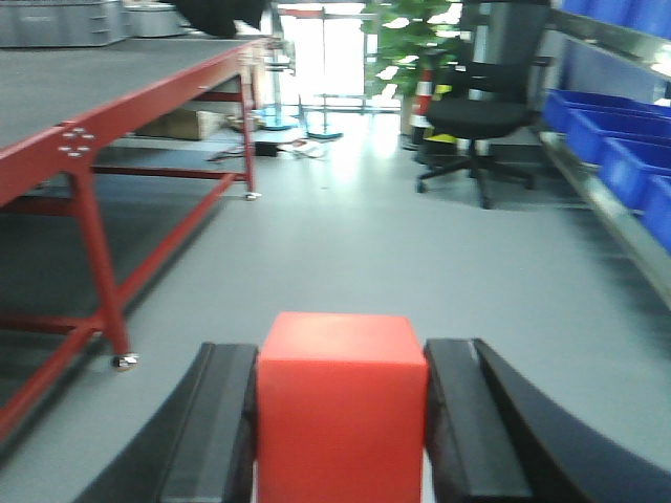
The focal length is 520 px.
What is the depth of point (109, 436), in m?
1.365
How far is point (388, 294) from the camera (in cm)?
200.0
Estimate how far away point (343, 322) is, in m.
0.108
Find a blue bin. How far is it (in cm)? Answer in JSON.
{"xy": [627, 168], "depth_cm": 178.4}
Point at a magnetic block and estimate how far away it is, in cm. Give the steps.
Location: (341, 385)
Opposite edges: (258, 407), (425, 407)
Span in the image = 425 - 258 = 167 px
Physical span: about 3.2 cm
Distance = focal length * physical span / span in the image = 520 * 3.2 / 167 = 10.0 cm
